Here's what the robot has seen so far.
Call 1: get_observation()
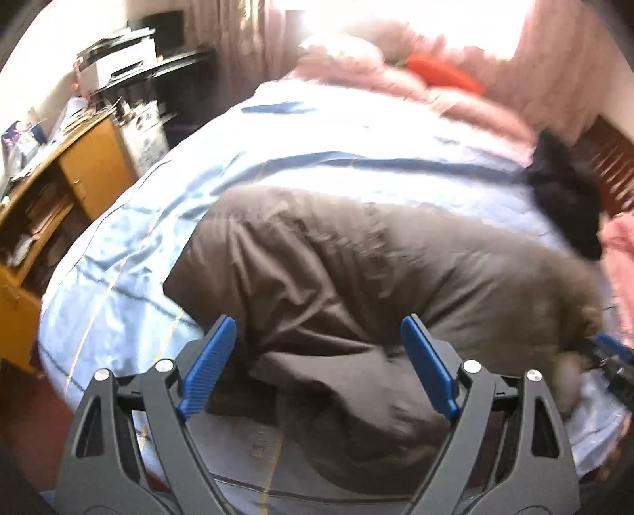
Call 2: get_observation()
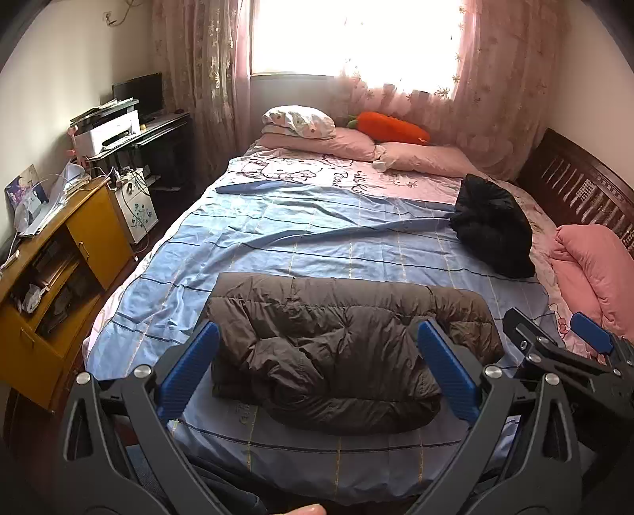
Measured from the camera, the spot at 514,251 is 28.4 in away.
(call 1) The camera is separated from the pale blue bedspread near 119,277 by 12.1 in.
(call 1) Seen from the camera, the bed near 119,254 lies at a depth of 13.2 in.
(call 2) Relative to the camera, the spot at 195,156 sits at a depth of 74.7 in.
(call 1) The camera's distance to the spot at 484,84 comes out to 43.9 in.
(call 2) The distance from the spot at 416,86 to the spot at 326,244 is 64.6 in.
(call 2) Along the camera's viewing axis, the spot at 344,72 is 57.0 in out.
